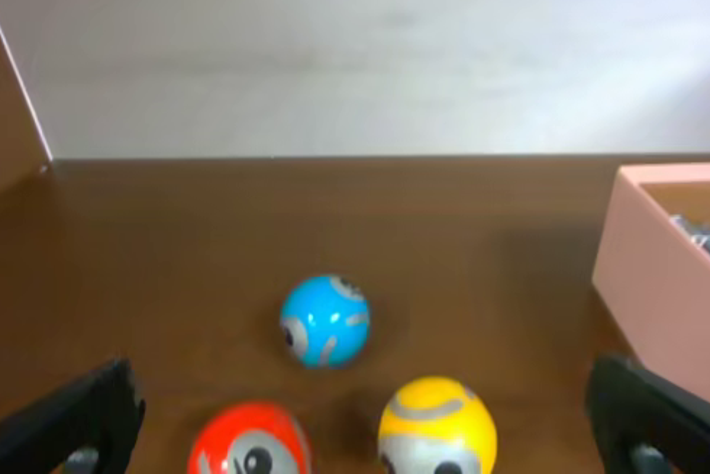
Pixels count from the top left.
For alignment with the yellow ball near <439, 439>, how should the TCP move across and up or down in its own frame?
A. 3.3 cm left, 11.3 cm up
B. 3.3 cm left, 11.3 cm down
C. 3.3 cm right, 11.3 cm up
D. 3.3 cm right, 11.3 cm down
D. 3.3 cm right, 11.3 cm down
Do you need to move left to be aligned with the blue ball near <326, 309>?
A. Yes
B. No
A. Yes
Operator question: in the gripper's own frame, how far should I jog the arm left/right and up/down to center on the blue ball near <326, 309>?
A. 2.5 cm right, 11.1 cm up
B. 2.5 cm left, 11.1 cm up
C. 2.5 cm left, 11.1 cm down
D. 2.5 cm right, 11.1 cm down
C. 2.5 cm left, 11.1 cm down
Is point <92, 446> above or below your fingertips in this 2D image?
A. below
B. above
A. below
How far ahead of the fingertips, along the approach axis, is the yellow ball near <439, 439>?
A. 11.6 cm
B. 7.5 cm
B. 7.5 cm
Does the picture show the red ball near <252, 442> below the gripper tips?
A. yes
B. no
A. yes
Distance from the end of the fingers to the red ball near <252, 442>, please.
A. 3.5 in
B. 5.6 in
B. 5.6 in
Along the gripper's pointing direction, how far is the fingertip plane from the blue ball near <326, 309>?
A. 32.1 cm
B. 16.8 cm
B. 16.8 cm
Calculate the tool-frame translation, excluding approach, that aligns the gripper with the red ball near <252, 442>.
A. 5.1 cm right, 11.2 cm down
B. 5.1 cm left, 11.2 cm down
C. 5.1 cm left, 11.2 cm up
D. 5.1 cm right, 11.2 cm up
B. 5.1 cm left, 11.2 cm down
